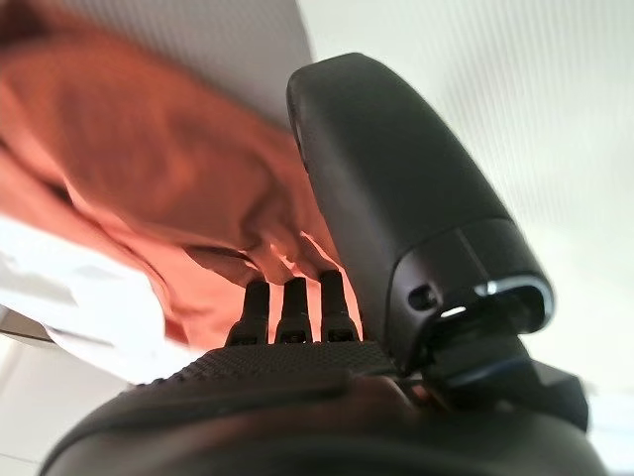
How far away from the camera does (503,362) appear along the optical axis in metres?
0.044

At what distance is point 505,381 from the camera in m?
0.044

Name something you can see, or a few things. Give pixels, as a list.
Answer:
- orange cloth [149, 168]
- white cloth [80, 287]
